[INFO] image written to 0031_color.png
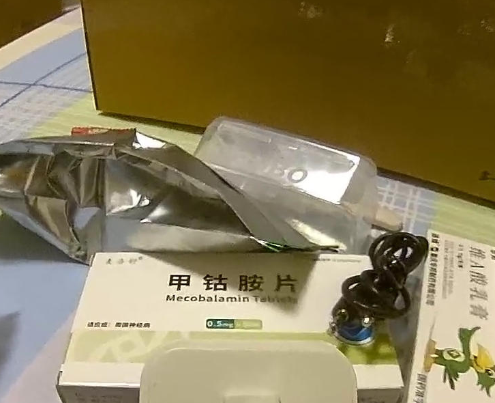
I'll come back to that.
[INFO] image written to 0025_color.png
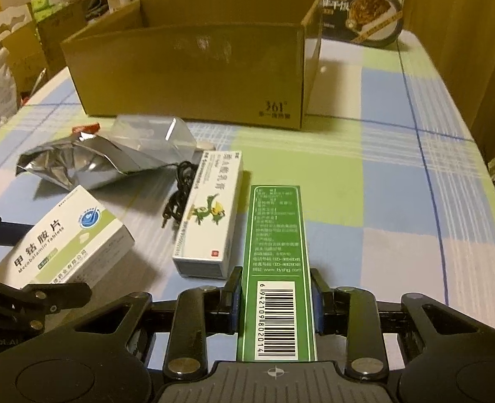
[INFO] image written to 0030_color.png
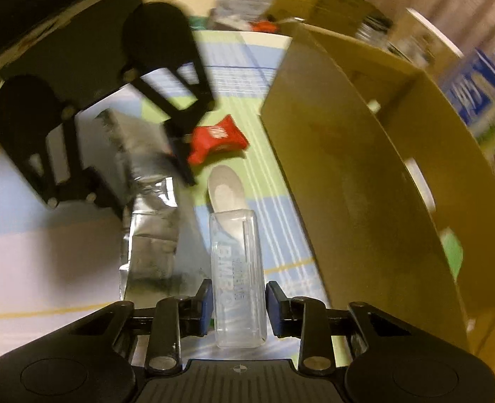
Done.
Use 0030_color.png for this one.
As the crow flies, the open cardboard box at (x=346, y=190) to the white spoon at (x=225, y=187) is 100mm.
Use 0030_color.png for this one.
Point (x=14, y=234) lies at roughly 148mm from the camera.
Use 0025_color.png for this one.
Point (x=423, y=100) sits 397mm from the camera.
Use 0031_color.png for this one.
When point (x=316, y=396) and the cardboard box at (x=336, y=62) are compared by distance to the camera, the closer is point (x=316, y=396).
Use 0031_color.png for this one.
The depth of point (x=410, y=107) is 287mm.
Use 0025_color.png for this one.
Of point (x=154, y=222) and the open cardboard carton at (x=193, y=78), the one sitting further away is the open cardboard carton at (x=193, y=78).
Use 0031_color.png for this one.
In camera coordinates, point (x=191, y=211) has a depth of 202mm.
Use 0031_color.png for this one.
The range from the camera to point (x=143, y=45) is 335mm.
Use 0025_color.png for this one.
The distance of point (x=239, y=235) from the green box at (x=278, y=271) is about 144mm.
